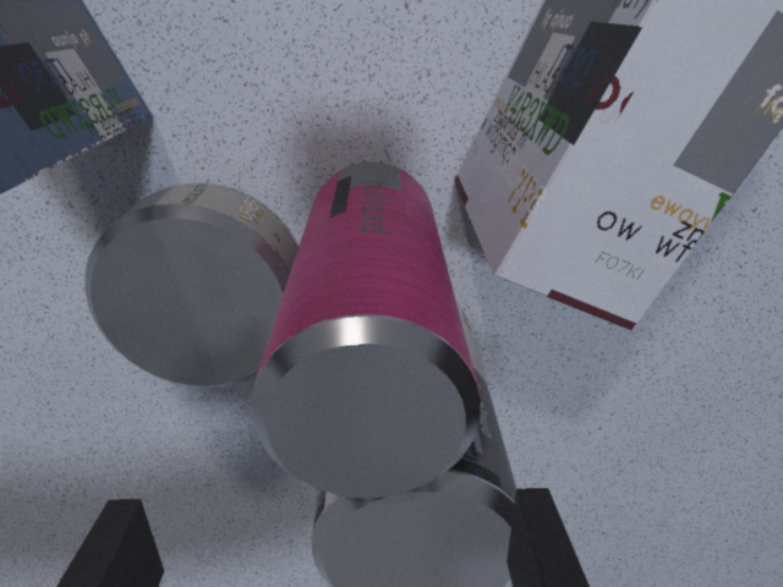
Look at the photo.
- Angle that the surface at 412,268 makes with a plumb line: 0 degrees
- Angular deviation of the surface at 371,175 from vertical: 0 degrees
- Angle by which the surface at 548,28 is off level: 90 degrees
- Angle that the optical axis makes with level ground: 62 degrees
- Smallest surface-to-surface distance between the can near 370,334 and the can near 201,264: 0.8 cm
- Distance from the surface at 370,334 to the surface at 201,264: 12.2 cm
